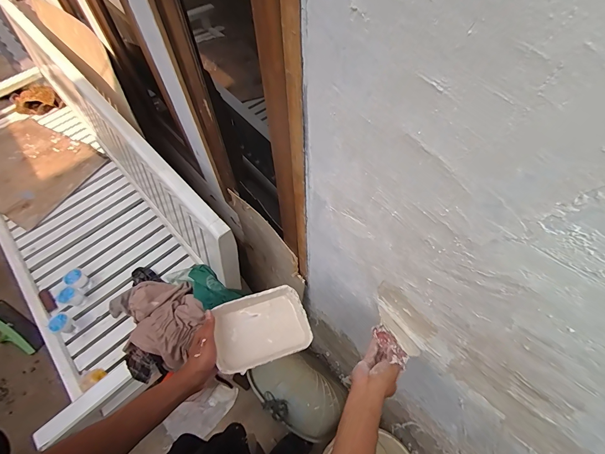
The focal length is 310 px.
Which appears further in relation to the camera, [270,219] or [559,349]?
[270,219]

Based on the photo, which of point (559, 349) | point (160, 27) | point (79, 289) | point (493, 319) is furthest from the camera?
point (79, 289)

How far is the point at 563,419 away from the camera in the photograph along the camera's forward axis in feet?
1.416

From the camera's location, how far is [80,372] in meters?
1.138

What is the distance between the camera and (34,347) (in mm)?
1593

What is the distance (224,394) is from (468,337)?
1255 mm

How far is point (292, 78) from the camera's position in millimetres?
437

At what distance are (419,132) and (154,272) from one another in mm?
1252

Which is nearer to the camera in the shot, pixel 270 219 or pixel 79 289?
pixel 270 219

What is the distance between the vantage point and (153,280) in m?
1.226

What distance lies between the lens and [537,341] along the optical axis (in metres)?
0.375

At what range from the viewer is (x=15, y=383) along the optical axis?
1513 mm

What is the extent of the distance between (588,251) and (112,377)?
47.15 inches

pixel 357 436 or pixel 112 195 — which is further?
pixel 112 195

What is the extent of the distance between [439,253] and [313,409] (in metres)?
0.908

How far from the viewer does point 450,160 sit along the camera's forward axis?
317mm

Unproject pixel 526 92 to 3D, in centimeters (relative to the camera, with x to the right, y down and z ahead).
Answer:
(16.3, -9.8, 22.8)

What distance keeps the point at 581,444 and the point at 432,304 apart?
0.262 m

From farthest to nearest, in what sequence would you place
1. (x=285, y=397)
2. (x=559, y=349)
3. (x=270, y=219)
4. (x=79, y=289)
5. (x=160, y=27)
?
(x=79, y=289) > (x=285, y=397) > (x=270, y=219) > (x=160, y=27) > (x=559, y=349)

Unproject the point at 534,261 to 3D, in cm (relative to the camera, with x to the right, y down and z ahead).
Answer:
(23.2, 3.4, 31.3)

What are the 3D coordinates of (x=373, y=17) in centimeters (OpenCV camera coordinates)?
(6.5, -19.1, 28.6)

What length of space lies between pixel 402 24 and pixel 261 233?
3.087 feet

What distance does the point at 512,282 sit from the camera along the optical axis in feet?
1.144
